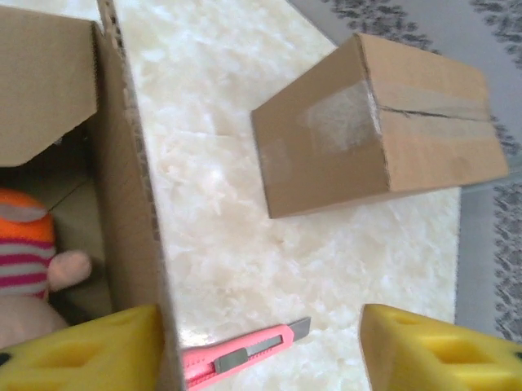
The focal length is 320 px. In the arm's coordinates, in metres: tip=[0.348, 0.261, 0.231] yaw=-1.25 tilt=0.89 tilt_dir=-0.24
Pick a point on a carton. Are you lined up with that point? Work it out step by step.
Carton: pixel (375, 122)
Spot straight below the gripper: (118, 299)
Error right in the image: about 0.143 m
Error up in the image: about 0.133 m
Image right, in the arm's axes = (cos(yaw), sin(yaw)) = (cos(-1.25), sin(-1.25)) = (0.315, -0.949)
Image up, in the arm's axes = (-sin(yaw), cos(yaw)) = (0.949, 0.315)
Move = error right * image right + error up * image up = 0.143 * (0.315, -0.949) + 0.133 * (0.949, 0.315) = (0.171, -0.094) m
New position = tip + move = (0.348, 0.261) + (0.171, -0.094) = (0.519, 0.167) m
Distance to move = sqrt(0.171^2 + (-0.094)^2) = 0.195 m
Lined up (within 0.02 m)? 0.195 >= 0.02, so no
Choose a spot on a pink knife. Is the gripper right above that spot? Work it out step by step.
Pink knife: pixel (245, 349)
Spot straight below the gripper: (118, 299)
Error right in the image: about 0.120 m
Error up in the image: about -0.049 m
Image right, in the arm's axes = (cos(yaw), sin(yaw)) = (cos(-1.25), sin(-1.25)) = (0.315, -0.949)
Image up, in the arm's axes = (-sin(yaw), cos(yaw)) = (0.949, 0.315)
Move = error right * image right + error up * image up = 0.120 * (0.315, -0.949) + (-0.049) * (0.949, 0.315) = (-0.009, -0.129) m
New position = tip + move = (0.348, 0.261) + (-0.009, -0.129) = (0.339, 0.132) m
Distance to move = sqrt((-0.009)^2 + (-0.129)^2) = 0.129 m
Lined up (within 0.02 m)? 0.129 >= 0.02, so no
